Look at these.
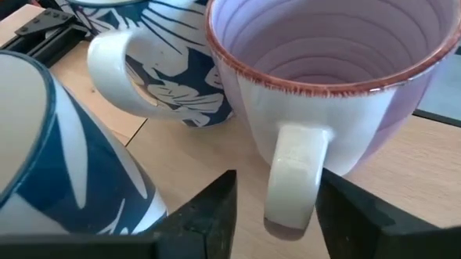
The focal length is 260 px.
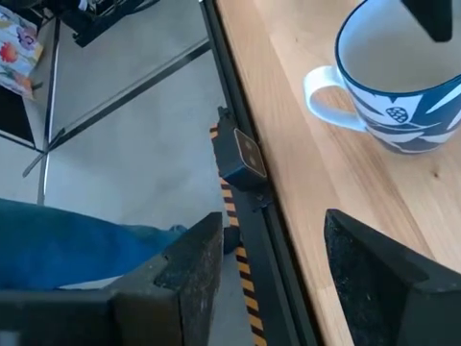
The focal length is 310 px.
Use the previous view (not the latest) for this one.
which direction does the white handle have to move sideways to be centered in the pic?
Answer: Left.
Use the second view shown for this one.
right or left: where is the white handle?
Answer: Right.
